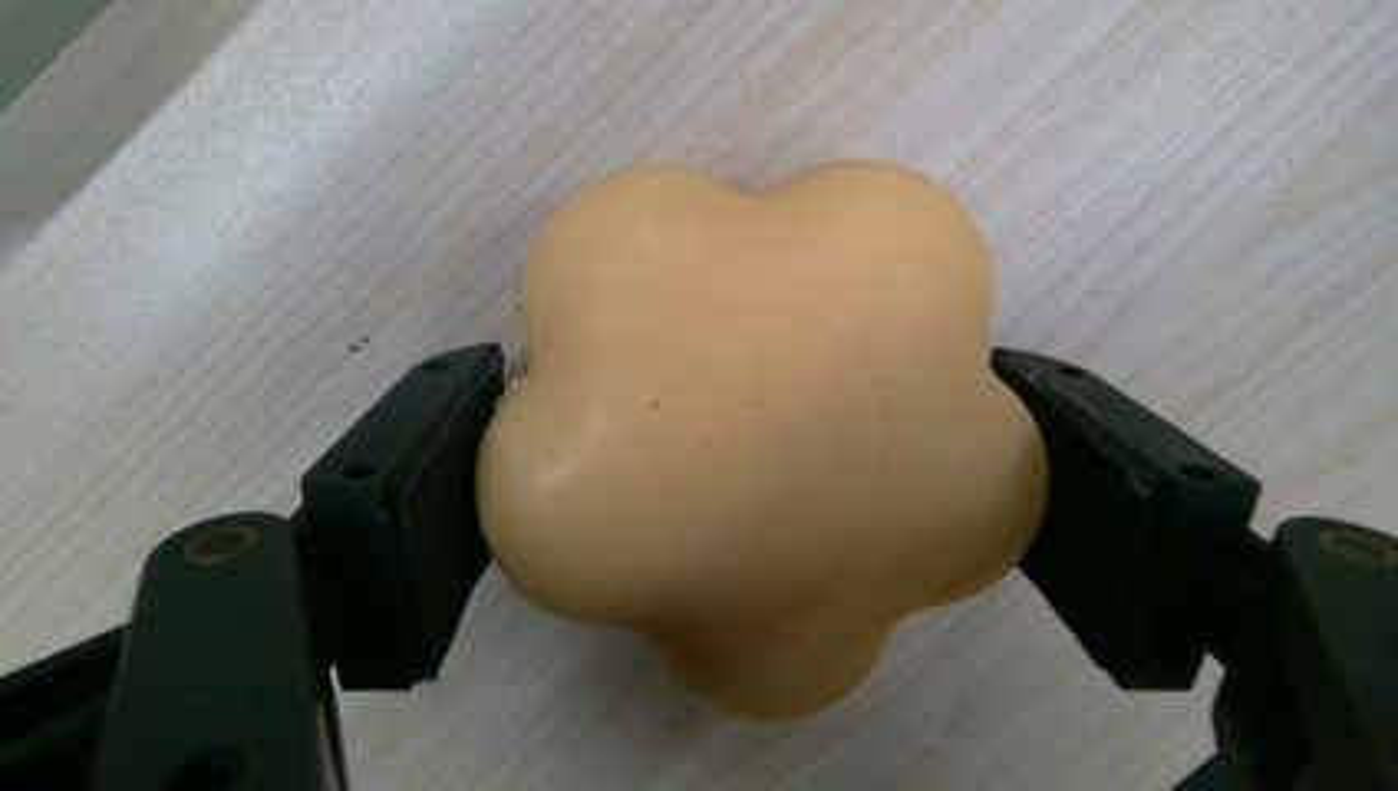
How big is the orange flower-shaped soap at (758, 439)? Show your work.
True size ≈ 5.8 cm
Opposite edges: (481, 449), (1035, 431)
Apparent size = √((1035 − 481)² + (449 − 431)²) = 554 px
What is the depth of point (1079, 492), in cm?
7.9
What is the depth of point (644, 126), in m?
0.10
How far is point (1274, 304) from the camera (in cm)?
11.0
